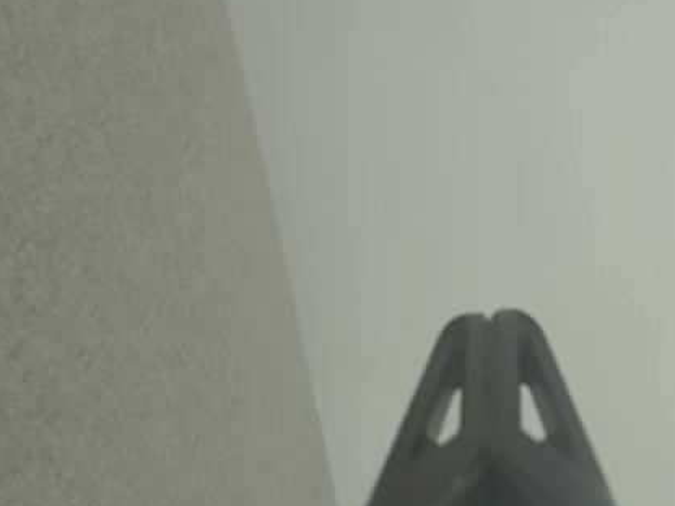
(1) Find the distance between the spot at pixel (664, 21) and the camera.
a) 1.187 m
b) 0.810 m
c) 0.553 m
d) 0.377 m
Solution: c
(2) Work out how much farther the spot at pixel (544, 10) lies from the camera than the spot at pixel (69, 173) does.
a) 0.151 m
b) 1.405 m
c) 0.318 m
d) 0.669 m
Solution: c
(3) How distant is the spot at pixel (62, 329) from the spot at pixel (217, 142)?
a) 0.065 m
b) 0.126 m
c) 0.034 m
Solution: b
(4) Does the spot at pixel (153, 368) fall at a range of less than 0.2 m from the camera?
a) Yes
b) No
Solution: b
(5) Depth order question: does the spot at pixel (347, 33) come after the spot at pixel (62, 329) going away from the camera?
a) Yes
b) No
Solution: a
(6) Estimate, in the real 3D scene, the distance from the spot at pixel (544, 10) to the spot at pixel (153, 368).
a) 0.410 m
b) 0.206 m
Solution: a
